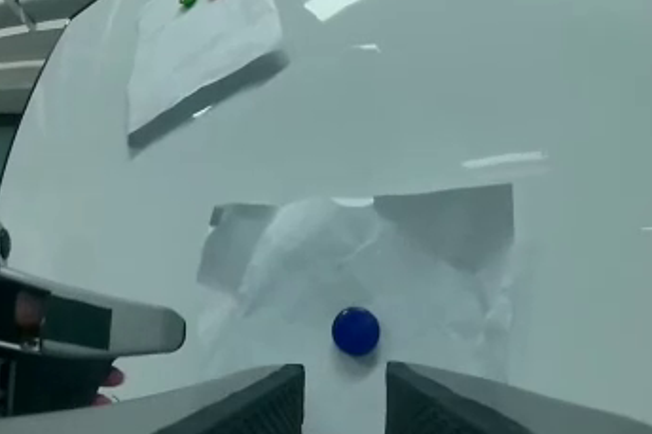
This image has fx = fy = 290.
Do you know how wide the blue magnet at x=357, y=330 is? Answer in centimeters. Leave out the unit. 2.9
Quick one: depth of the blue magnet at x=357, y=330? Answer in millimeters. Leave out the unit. 168
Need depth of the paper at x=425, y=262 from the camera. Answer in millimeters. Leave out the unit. 173
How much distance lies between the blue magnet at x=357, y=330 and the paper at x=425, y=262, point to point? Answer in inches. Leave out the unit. 2.3
